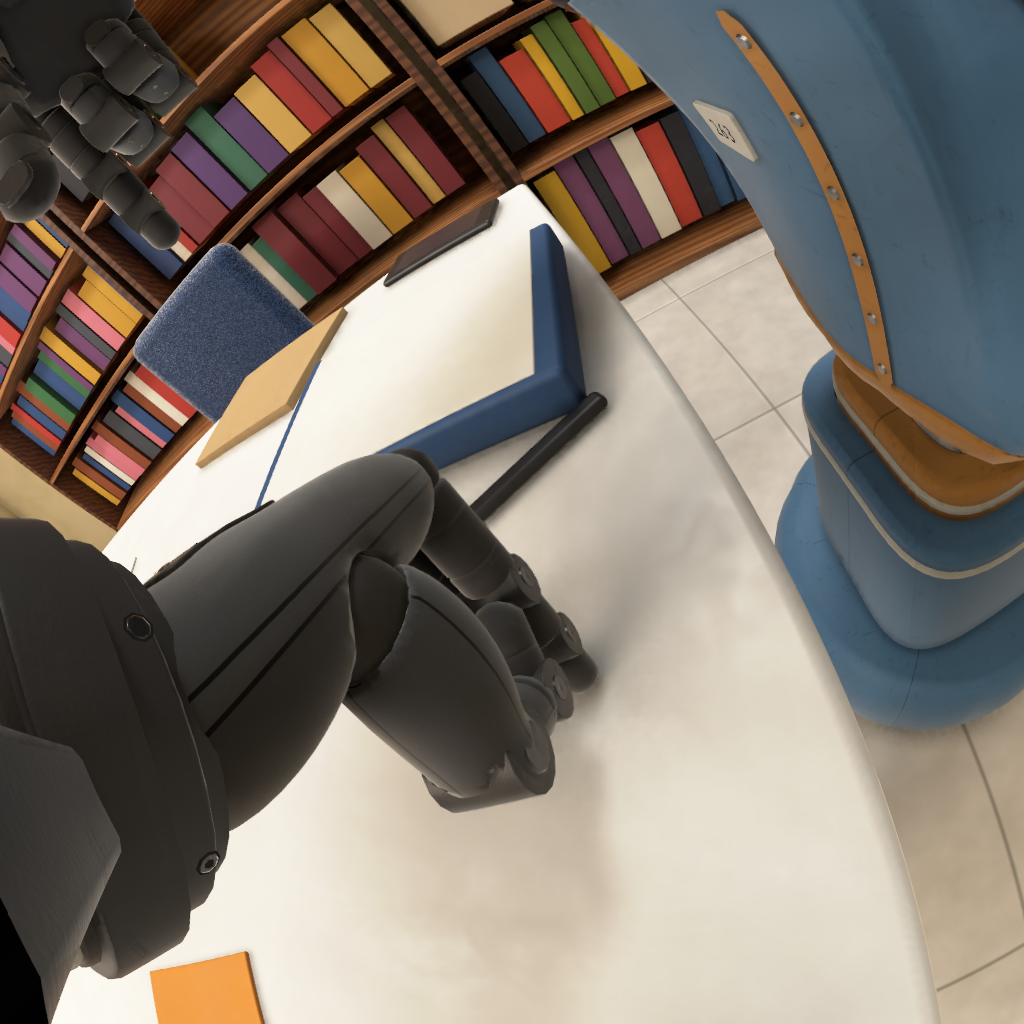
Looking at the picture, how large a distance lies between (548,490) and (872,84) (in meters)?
0.23

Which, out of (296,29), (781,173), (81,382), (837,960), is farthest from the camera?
(81,382)

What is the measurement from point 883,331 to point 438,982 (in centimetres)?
42.6

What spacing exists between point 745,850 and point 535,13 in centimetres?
173.2

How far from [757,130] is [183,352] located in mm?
1427

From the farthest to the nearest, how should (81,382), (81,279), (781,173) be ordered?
(81,382), (81,279), (781,173)

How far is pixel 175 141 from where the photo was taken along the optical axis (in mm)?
1194

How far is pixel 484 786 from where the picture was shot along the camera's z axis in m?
0.09

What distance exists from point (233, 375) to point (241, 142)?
0.80 metres

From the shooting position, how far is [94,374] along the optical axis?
1616mm

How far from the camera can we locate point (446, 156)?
1395 millimetres

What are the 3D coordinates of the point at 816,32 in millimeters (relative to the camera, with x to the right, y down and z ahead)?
(114, -180, 107)

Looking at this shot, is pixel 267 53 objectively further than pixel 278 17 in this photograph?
Yes

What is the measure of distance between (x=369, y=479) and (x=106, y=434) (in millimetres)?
2557

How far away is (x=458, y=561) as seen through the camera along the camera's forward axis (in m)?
0.14

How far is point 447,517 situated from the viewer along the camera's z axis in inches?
5.45

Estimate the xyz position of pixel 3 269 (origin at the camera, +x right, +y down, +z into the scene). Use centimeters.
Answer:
(-202.2, -96.4, 115.2)

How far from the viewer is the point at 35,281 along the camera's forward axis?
1.25m

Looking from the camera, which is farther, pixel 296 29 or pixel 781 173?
pixel 296 29

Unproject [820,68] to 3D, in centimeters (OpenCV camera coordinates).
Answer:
(12.7, -18.3, 12.8)

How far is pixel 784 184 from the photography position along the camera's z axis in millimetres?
251

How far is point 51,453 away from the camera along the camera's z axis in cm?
184.2

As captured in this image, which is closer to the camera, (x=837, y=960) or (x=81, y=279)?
(x=837, y=960)
